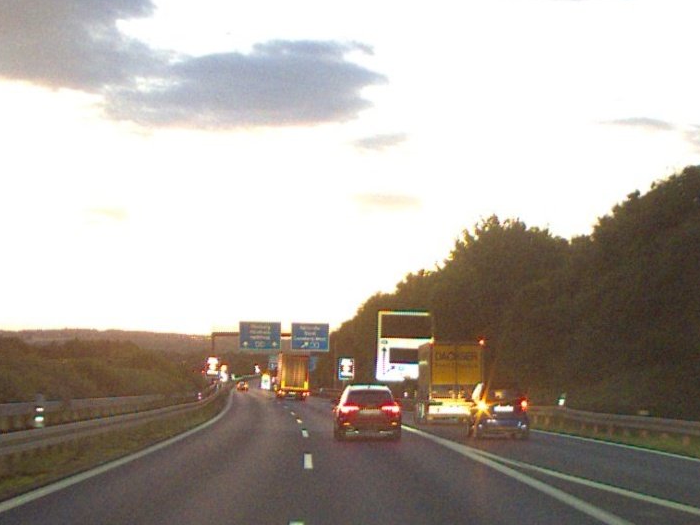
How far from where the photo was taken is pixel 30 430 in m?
29.2

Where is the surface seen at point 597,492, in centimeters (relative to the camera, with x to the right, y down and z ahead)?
(353, 313, 2290)

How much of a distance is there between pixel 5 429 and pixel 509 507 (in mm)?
9819

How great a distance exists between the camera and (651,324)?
254ft

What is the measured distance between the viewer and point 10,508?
1950 cm

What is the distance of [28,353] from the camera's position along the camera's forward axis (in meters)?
35.2

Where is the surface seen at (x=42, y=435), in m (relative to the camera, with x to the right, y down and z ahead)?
(-5.25, 2.82, 27.40)

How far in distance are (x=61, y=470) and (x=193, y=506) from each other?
835 cm

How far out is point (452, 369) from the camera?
5909cm

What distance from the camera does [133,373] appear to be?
54.3 m

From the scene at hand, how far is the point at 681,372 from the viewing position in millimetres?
72368

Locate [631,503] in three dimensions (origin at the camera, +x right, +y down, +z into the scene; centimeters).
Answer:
(364, 297, 2072)

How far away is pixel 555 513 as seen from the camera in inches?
754

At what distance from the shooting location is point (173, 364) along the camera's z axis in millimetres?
66231
